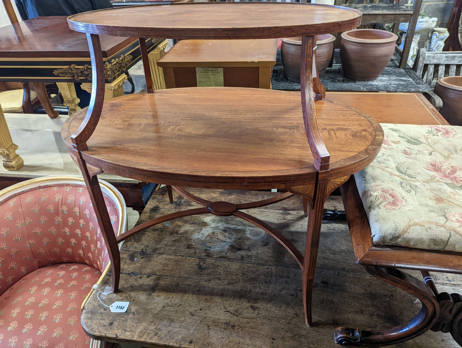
Operator: depth check: the wooden tabletop surface at (223, 138) beyond the gilded acanthus ornament at (86, 69)?
[A] No [B] Yes
Robot: [A] No
Operator: Camera-to-curved table leg at (313, 243) range?
[A] 17.4 inches [B] 26.9 inches [C] 41.6 inches
Robot: [C] 41.6 inches
Operator: I need to know which of the surface at (175, 138) and the large clay pot at (366, 52) is farther from the camera.
[A] the large clay pot at (366, 52) [B] the surface at (175, 138)
Robot: [A] the large clay pot at (366, 52)
Operator: Which is nearer to us in this shot, the surface at (382, 255) or the surface at (161, 291)?
[A] the surface at (382, 255) [B] the surface at (161, 291)
Robot: [A] the surface at (382, 255)
Operator: Where along the depth axis is the surface at (137, 261), counting from the camera?
[A] 55.1 inches [B] 247.4 inches [C] 116.8 inches [D] 524.0 inches
Robot: [A] 55.1 inches
